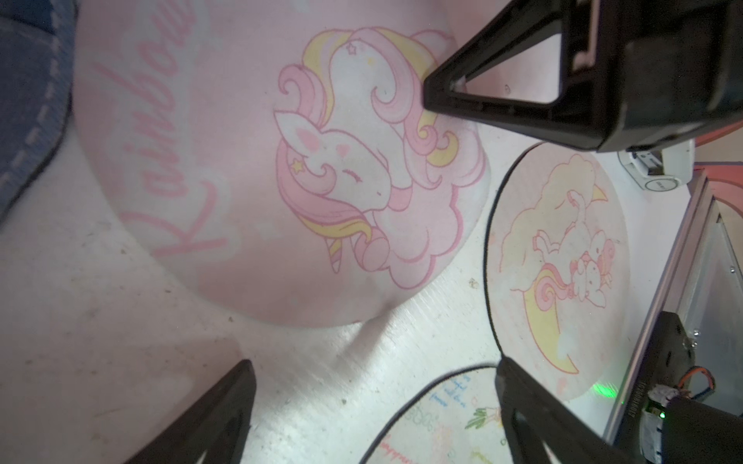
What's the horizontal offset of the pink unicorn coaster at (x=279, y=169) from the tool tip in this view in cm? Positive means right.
-3.9
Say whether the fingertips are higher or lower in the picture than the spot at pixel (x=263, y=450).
higher
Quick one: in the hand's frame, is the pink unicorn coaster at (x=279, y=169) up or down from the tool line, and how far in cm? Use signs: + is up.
5.9
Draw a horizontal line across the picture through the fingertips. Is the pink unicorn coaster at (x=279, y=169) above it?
yes
